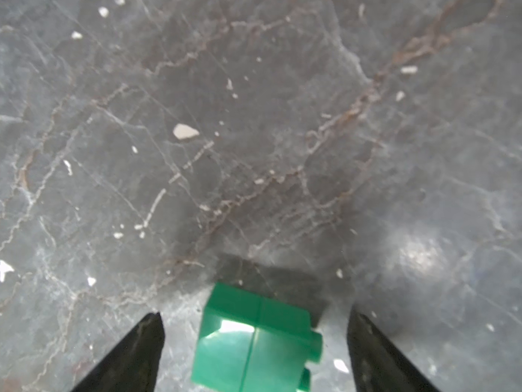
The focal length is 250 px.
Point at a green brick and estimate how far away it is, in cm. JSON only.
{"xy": [253, 345], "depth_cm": 8.9}
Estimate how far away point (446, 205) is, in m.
0.083
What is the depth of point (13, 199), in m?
0.110
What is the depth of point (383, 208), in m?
0.087
